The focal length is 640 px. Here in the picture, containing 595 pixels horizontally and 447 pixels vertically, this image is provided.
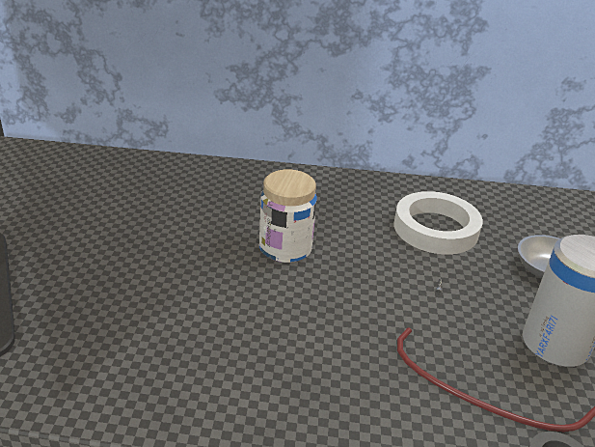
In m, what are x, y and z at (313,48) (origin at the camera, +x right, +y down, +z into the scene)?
(0.025, -0.277, 1.012)

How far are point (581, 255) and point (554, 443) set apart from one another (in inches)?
6.72

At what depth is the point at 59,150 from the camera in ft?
3.135

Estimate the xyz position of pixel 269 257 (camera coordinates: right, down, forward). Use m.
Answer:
(-0.034, 0.040, 0.763)

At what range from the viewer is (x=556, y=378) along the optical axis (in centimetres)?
64.9

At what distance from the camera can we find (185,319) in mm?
677

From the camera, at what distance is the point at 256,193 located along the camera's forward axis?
89.0 cm

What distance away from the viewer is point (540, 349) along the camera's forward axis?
660 millimetres

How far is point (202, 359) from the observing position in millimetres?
632

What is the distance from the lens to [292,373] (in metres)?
0.627

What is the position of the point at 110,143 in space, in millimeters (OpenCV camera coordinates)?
(-343, -147, 1141)

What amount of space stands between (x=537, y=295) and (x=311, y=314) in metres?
0.228

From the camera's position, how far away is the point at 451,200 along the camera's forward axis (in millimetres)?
862

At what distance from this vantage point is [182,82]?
1062 millimetres

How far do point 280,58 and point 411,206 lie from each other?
0.348m
